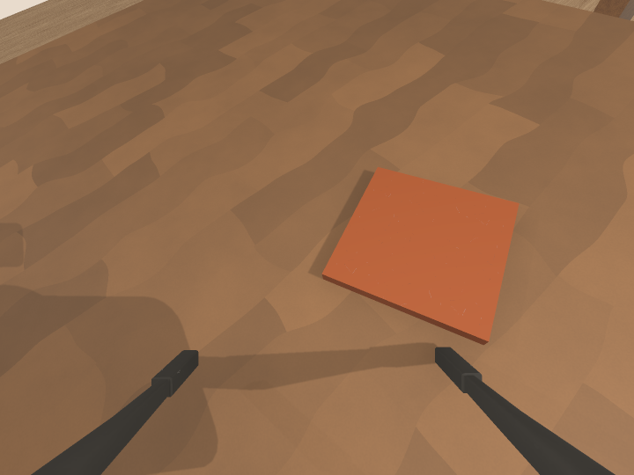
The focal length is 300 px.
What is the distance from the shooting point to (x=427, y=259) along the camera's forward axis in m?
0.16

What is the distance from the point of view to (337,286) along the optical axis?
16.2cm

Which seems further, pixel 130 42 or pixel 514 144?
pixel 130 42

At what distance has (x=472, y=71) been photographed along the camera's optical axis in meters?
0.24

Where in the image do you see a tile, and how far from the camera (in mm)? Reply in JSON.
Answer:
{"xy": [427, 252], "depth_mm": 159}

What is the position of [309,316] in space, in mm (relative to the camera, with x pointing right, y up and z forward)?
(-4, -40, 156)

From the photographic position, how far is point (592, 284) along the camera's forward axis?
0.15m

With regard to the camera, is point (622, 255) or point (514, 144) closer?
point (622, 255)

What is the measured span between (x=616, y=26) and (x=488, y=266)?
0.891 feet

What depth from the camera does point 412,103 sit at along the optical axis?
23.4 cm

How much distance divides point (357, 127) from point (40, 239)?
0.23 m

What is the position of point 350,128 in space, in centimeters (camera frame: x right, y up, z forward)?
(2.5, 8.1, 22.7)

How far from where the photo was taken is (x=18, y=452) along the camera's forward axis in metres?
0.14

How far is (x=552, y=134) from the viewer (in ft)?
0.66

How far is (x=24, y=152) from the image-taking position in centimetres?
26.3

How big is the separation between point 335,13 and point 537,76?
21.3 cm

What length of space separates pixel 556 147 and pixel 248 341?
22.1cm

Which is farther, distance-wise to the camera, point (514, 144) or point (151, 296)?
point (514, 144)
